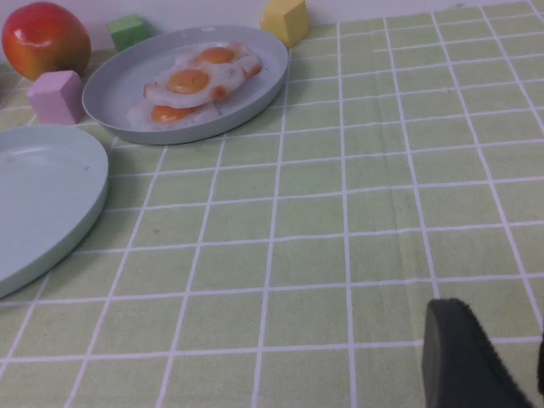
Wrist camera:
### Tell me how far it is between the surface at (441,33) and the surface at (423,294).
0.315 m

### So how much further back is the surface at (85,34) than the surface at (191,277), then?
0.212 m

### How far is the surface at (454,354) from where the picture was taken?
0.089 m

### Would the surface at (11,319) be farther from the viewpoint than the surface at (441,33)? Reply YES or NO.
NO

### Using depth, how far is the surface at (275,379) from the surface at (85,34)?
0.417 m

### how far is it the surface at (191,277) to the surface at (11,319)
0.109 m

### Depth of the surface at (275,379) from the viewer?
0.255 m

